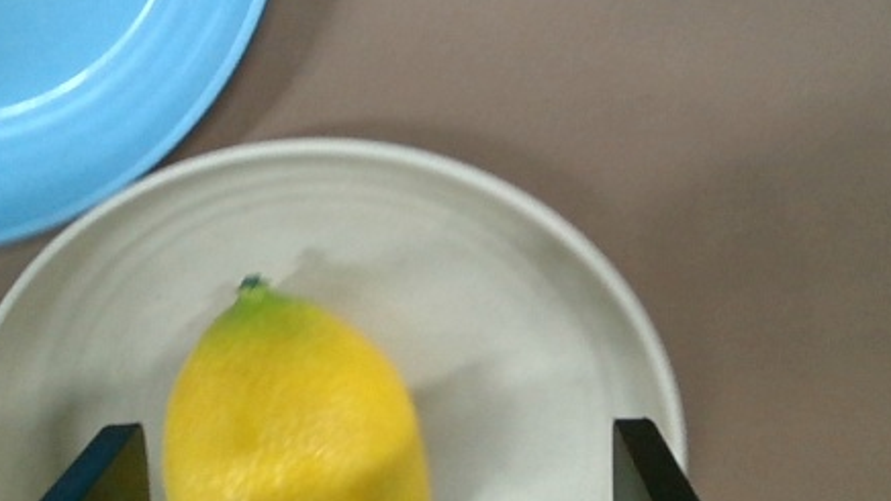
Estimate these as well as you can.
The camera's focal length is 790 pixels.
Suppose the image is cut down the middle and the two halves trade places. Would the lemon then sit in the right-hand half?
yes
Say the lemon is blown leftward. Does it drift toward the middle or the edge of the image?
the edge
